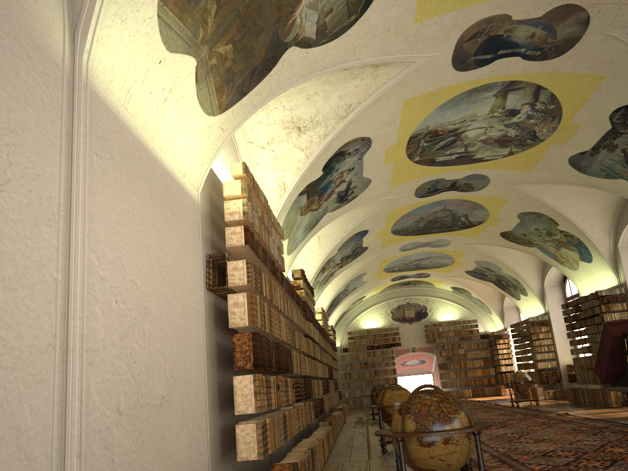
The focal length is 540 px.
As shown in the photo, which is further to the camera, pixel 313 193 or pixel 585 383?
pixel 585 383

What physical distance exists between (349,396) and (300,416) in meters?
24.2

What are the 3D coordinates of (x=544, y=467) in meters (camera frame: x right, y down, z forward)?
(3.53, 3.38, 8.34)

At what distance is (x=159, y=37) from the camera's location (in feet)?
17.4

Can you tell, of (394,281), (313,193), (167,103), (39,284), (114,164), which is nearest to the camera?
(39,284)

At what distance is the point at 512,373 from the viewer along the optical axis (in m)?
32.7

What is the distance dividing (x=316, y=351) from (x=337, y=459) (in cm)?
593

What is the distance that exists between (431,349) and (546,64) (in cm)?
2694

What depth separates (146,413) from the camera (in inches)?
189

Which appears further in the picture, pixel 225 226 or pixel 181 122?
pixel 225 226

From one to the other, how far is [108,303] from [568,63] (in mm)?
10422

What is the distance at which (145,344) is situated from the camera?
194 inches

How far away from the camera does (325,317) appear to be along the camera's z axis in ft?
82.3

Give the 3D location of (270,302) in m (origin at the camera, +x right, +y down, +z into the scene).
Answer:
(-0.72, 0.93, 9.10)

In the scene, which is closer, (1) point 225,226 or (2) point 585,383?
(1) point 225,226

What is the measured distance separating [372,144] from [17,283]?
1048 centimetres

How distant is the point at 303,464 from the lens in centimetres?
745

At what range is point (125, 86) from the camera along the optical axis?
16.4ft

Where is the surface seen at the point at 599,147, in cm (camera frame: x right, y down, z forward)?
(734, -254, 1399)

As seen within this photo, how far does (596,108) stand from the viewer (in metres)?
12.5

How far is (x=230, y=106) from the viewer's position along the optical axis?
24.2 feet

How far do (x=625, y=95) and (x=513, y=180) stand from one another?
5.64 metres

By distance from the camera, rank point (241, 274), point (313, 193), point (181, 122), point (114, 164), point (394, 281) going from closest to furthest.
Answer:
point (114, 164) < point (181, 122) < point (241, 274) < point (313, 193) < point (394, 281)
